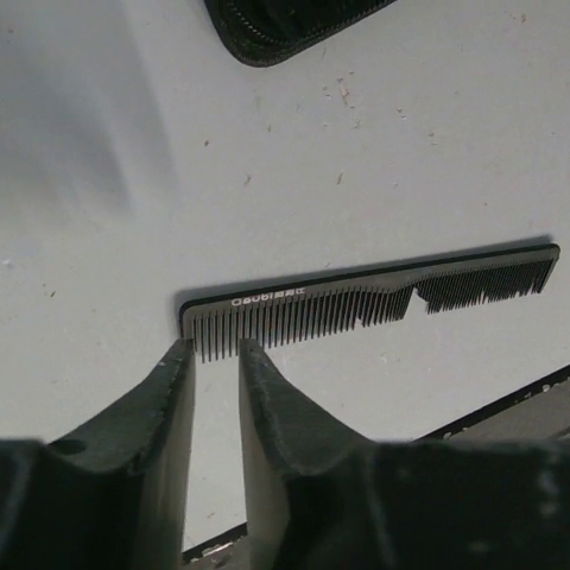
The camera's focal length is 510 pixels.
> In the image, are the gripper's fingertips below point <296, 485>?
no
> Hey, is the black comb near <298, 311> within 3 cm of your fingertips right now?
no
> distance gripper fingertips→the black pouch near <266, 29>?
9.6 cm
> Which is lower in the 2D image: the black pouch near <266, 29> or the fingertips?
the fingertips
